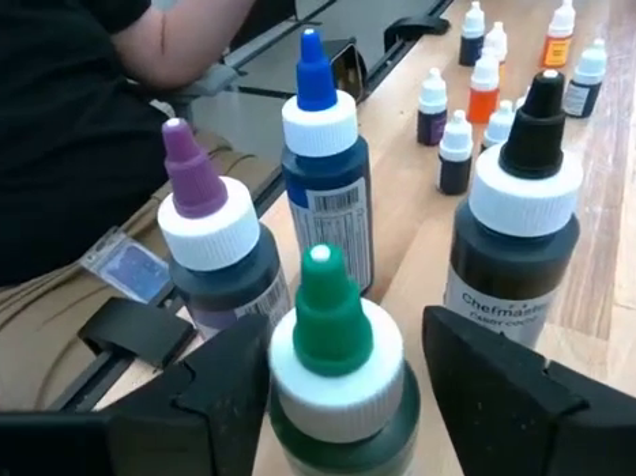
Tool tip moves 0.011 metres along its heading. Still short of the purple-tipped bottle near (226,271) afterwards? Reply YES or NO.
YES.
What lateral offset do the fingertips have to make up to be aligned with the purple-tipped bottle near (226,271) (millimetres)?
Left by 33 millimetres.
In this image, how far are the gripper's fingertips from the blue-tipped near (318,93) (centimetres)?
8.5 centimetres.
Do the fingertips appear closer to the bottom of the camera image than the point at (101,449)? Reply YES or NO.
NO.
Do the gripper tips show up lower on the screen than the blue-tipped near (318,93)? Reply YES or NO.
YES.
